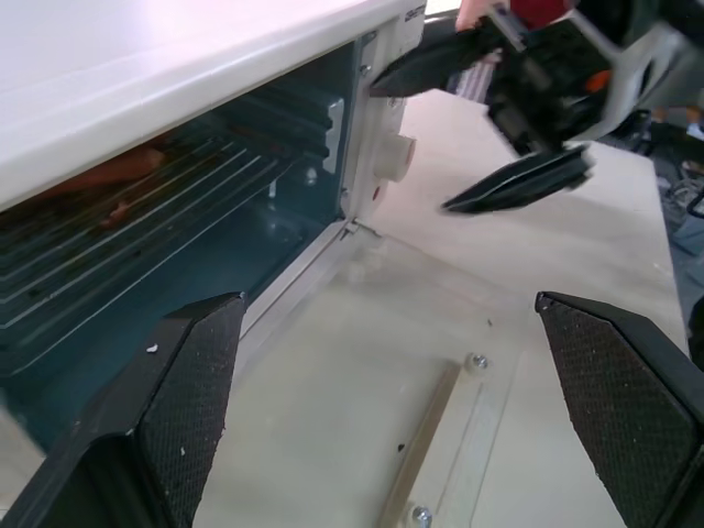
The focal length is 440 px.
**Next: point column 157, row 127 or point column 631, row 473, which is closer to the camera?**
point column 631, row 473

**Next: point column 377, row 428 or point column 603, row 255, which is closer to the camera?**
point column 377, row 428

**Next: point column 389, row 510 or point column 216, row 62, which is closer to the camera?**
point column 216, row 62

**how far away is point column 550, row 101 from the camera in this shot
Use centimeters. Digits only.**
21.6

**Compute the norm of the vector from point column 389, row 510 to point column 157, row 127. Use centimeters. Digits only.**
20.8

